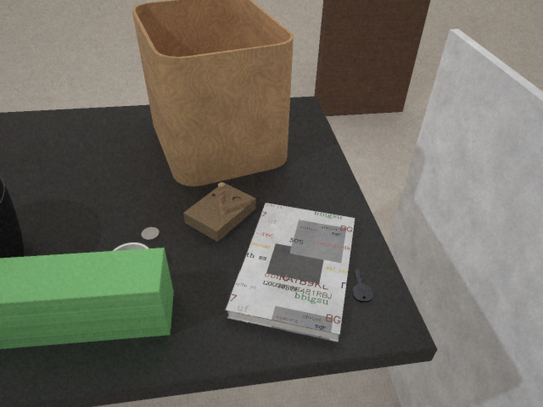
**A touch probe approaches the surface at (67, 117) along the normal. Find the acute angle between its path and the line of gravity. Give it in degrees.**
0

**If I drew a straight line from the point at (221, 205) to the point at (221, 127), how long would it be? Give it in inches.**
4.9

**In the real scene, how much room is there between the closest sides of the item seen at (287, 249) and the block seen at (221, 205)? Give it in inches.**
0.6

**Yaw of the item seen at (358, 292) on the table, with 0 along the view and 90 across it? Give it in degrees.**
3

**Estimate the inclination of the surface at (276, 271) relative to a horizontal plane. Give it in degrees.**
0

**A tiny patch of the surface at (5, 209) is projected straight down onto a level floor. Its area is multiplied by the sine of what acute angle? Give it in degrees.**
2

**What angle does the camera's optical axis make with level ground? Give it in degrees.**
41

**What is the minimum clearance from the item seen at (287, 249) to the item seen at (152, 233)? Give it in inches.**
5.3

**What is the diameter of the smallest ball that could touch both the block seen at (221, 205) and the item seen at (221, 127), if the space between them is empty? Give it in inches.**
1.2

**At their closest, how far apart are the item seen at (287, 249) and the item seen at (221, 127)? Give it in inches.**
3.7

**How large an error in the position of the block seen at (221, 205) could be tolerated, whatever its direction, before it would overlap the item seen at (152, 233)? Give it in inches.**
1.5

